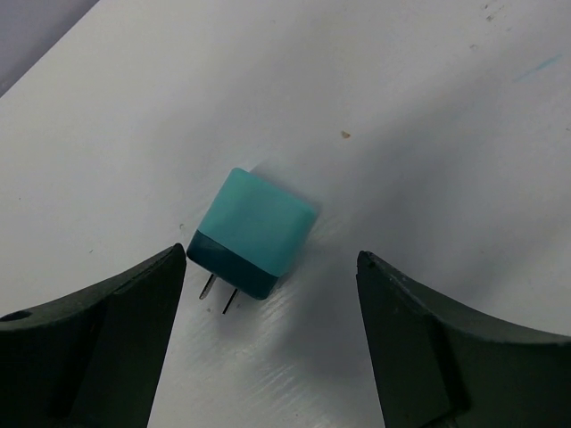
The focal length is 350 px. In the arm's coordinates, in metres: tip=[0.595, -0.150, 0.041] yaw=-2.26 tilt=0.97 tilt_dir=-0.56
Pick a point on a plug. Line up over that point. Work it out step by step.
Plug: pixel (251, 235)
Spot straight below the gripper: (270, 257)
Gap right in the image: about -0.007 m
Gap up in the image: about 0.010 m
Image right, in the arm's axes = (cos(yaw), sin(yaw)) = (cos(-2.26), sin(-2.26)) = (-0.636, -0.772)
Image up, in the arm's axes = (-sin(yaw), cos(yaw)) = (0.772, -0.636)
Move = gap right * image right + gap up * image up = -0.007 * (-0.636, -0.772) + 0.010 * (0.772, -0.636) = (0.012, -0.001) m
New position = tip + move = (0.595, -0.150) + (0.012, -0.001) = (0.607, -0.151) m
Distance to move = sqrt(0.012^2 + (-0.001)^2) = 0.012 m
Lined up before moving (within 0.02 m)? 0.012 < 0.02, so yes
